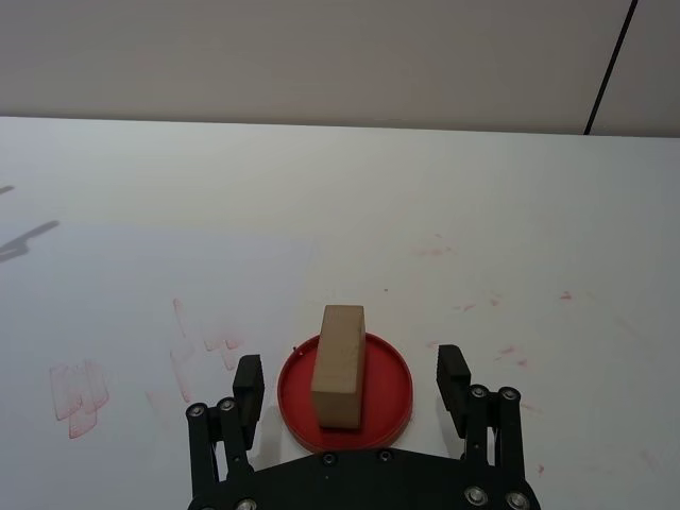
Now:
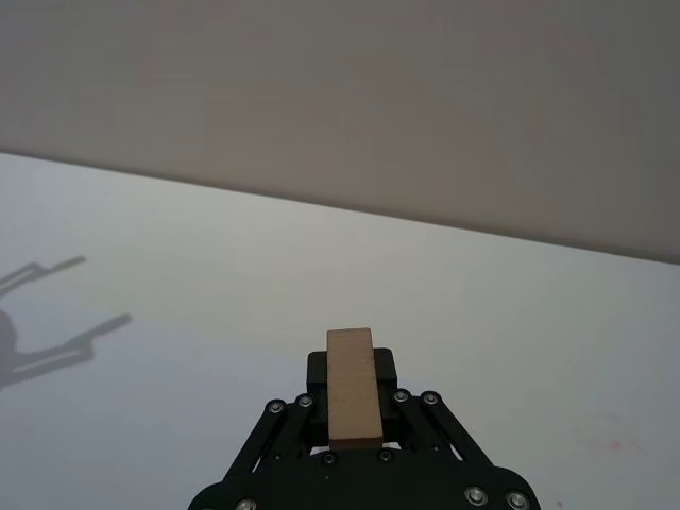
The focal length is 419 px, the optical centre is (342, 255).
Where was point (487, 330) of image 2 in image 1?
[356, 196]
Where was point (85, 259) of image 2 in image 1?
[13, 188]
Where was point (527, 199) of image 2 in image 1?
[395, 93]
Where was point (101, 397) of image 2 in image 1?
[41, 279]
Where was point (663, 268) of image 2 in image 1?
[510, 136]
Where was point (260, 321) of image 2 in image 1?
[169, 213]
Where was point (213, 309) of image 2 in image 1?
[129, 210]
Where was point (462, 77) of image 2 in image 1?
out of view
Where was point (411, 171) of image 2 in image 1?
[295, 82]
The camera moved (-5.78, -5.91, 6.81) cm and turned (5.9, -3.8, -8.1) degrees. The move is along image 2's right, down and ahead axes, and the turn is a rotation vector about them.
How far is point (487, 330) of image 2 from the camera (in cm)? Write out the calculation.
In image 1: (356, 196)
Lens distortion: small
Corrected for the turn = (356, 196) rotated by (-5.9, 3.8, 8.1) degrees = (389, 244)
Shift in x = 389 - 487 = -98 px
Pixels from centre = 389 - 342 = 47 px
Depth = (focal length × move right - pixels from centre × move ahead) / shift = (419 × (-5.78) - 47 × 6.81) / (-98) = (-2421.82 - 320.07) / (-98) = -2741.89 / (-98) = 28.0 cm
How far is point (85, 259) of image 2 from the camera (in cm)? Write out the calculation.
In image 1: (13, 188)
Lens distortion: small
Corrected for the turn = (13, 188) rotated by (-5.9, 3.8, 8.1) degrees = (69, 193)
Shift in y = 193 - 259 = -66 px
Pixels from centre = 193 - 255 = -62 px
Depth = (focal length × move down - pixels from centre × move ahead) / shift = (419 × (-5.91) - (-62) × 6.81) / (-66) = (-2476.29 - (-422.22)) / (-66) = -2054.07 / (-66) = 31.1 cm
